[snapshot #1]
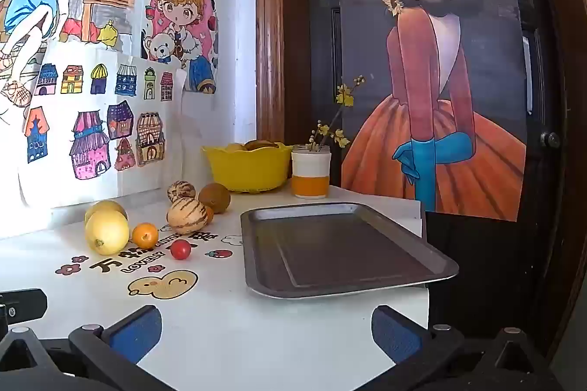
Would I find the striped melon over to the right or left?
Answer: Left
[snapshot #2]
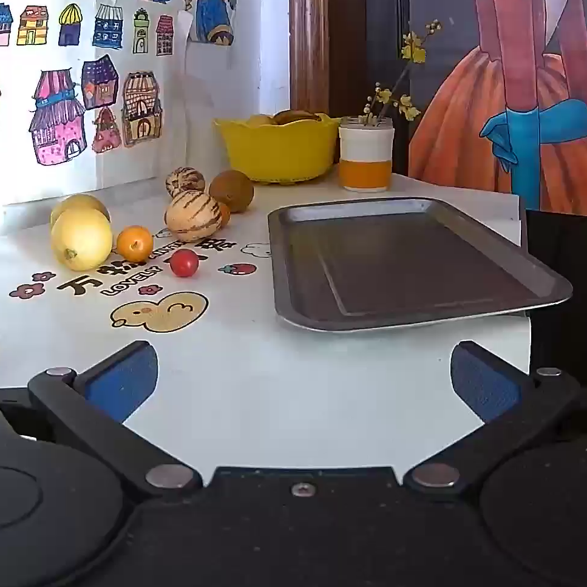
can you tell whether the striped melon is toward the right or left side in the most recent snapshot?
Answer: Left
